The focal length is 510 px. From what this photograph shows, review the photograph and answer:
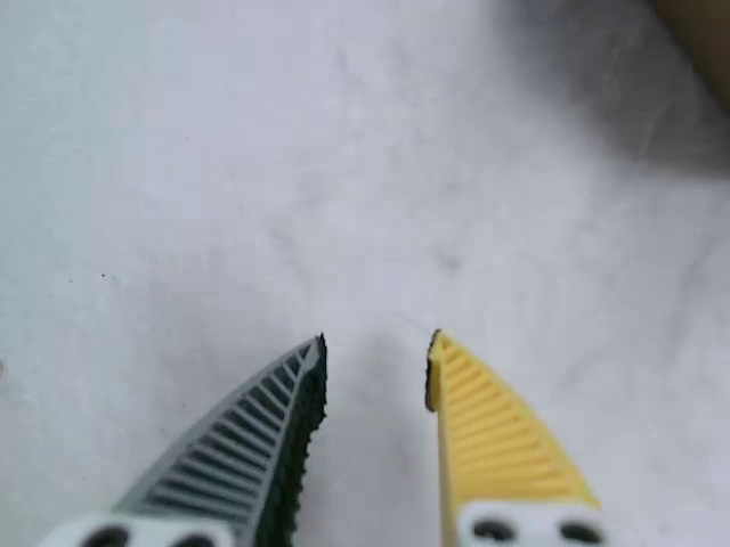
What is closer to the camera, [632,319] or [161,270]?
[632,319]

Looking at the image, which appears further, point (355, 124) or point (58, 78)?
point (58, 78)

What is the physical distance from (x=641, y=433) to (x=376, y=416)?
0.275 feet

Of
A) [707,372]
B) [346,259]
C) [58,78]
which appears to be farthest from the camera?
[58,78]

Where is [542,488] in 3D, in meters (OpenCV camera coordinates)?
(0.030, 0.036, 0.088)

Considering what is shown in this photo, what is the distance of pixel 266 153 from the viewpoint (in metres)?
0.224

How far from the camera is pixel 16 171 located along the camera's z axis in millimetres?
283

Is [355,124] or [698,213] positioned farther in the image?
[355,124]

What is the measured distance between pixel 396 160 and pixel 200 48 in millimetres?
127

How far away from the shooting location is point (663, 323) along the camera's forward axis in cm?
15.6

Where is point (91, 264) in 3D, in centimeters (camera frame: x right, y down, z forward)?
(-13.2, -0.5, 24.8)

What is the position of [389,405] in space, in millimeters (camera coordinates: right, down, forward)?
(8, 46, 183)

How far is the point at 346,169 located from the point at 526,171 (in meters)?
0.071

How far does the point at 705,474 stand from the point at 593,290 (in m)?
0.060

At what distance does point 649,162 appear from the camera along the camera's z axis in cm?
16.7

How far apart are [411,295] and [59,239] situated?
0.187 meters

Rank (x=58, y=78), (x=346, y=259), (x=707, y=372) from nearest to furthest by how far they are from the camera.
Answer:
(x=707, y=372)
(x=346, y=259)
(x=58, y=78)

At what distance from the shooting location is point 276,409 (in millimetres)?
105

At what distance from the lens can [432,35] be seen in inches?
8.10

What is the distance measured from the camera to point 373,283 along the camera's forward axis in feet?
0.638

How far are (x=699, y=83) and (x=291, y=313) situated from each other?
0.536ft

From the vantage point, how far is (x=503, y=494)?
0.288ft

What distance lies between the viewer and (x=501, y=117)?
0.188m
